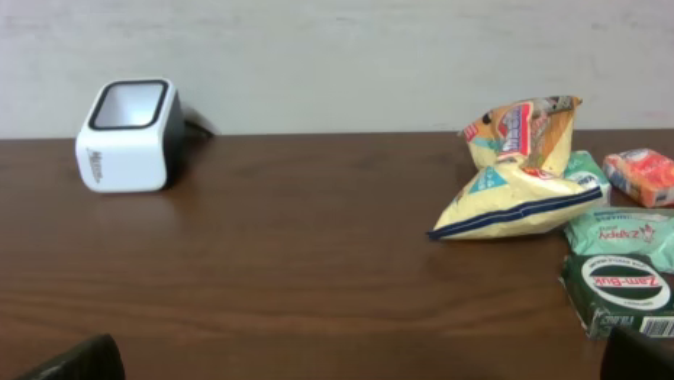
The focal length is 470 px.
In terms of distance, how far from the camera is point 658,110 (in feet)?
1.952

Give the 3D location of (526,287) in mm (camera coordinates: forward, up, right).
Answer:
(347, -74, 144)

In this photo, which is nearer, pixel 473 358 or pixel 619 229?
pixel 473 358

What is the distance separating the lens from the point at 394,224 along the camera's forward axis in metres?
0.431

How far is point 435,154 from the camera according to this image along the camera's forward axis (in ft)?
1.822

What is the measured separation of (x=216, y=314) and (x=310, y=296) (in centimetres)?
6.9

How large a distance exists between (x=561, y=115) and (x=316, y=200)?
0.256 metres

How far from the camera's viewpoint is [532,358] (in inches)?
11.43

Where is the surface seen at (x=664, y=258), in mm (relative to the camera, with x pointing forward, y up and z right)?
(354, -54, 256)

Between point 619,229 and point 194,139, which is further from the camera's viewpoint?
point 194,139

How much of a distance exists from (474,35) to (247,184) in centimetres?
31.8

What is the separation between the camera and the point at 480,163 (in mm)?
469

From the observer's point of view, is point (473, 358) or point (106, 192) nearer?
point (473, 358)

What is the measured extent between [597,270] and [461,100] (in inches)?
12.73

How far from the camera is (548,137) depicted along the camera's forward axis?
1.484ft

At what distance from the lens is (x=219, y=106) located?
24.04 inches

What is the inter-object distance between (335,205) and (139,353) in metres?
0.219

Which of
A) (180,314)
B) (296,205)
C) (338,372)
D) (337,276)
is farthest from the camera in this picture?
(296,205)

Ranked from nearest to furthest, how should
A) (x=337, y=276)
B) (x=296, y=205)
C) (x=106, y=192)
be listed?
1. (x=337, y=276)
2. (x=296, y=205)
3. (x=106, y=192)

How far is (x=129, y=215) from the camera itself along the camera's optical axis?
0.465 meters

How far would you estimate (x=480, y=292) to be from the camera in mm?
347

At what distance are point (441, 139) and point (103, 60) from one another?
0.427 meters

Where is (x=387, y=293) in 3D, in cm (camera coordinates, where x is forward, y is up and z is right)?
(35.1, -7.8, 3.9)
